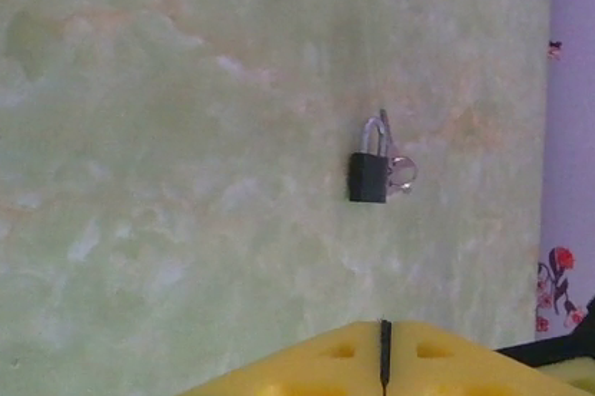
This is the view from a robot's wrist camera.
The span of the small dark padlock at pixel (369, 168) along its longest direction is 4.8 centimetres.
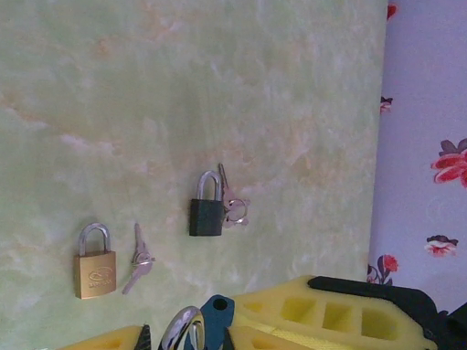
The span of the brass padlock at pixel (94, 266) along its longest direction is 4.2 centimetres.
